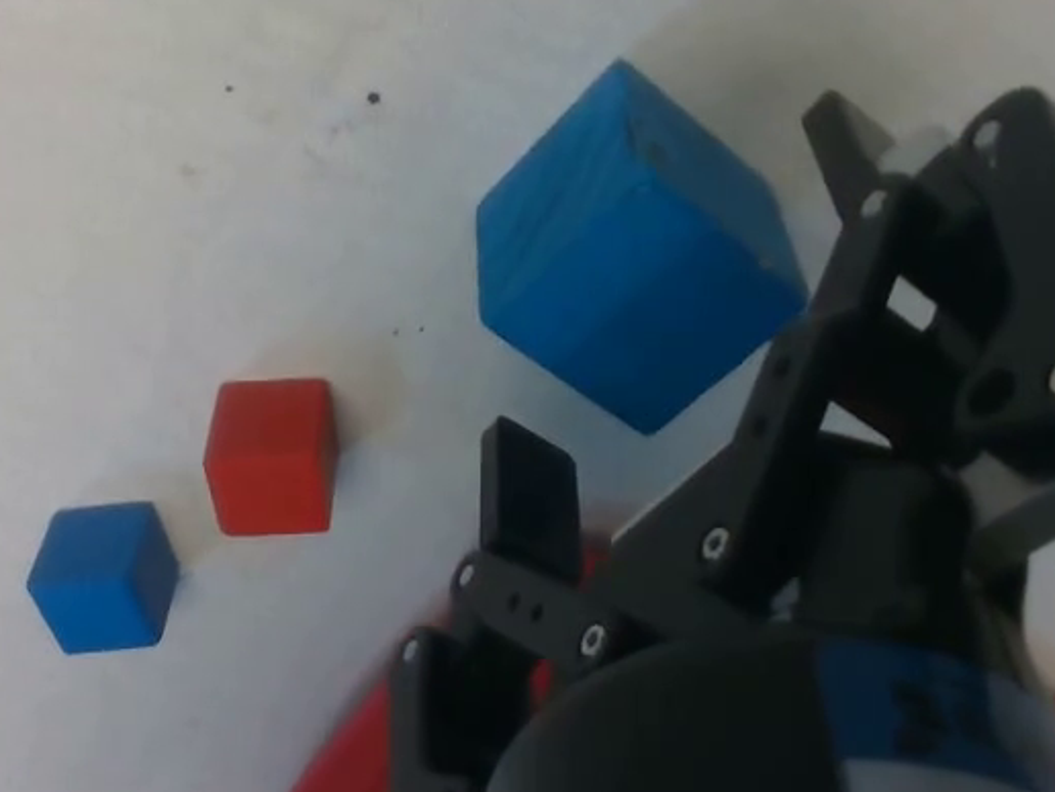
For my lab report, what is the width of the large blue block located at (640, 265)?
about 2.6 inches

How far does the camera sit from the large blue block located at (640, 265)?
about 9.7 inches

